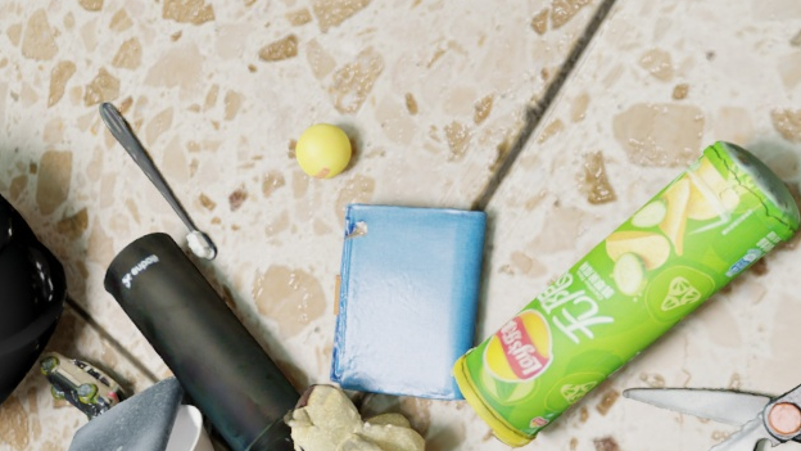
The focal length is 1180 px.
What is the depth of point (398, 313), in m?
0.805
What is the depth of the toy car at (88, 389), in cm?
99.7
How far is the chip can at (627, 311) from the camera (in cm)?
72.1
